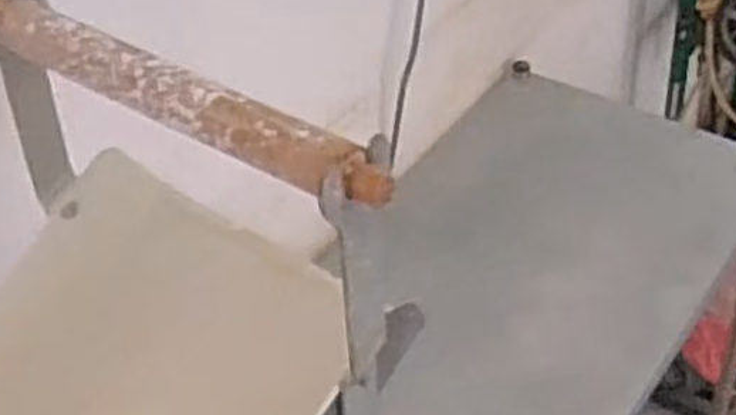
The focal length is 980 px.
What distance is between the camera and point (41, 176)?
60.6 cm

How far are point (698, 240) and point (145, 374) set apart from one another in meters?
0.680

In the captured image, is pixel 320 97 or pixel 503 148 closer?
pixel 320 97

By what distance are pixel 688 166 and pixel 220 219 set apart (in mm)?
717

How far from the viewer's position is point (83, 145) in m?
0.622

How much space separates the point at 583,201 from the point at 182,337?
652mm

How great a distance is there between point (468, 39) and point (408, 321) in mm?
756

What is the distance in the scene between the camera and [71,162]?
24.32 inches

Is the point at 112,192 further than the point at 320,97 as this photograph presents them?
No

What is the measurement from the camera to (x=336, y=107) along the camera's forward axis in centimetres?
108.5

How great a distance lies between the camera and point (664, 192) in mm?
1138

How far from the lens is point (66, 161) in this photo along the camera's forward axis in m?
0.614

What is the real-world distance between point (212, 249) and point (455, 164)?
610 millimetres

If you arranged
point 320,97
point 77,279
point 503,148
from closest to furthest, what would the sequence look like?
1. point 77,279
2. point 320,97
3. point 503,148

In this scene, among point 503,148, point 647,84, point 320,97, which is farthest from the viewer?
point 647,84

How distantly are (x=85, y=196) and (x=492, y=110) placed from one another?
750mm

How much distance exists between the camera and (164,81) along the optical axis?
0.469 meters

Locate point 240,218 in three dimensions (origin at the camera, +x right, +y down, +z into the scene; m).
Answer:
(-0.080, 0.007, 0.639)

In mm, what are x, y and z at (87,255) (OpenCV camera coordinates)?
(-170, 29, 620)

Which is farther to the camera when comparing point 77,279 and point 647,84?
point 647,84

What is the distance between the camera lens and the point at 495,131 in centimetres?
125.7

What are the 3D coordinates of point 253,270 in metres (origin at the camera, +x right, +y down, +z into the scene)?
(-0.072, 0.040, 0.631)

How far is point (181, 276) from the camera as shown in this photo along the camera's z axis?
0.627 meters
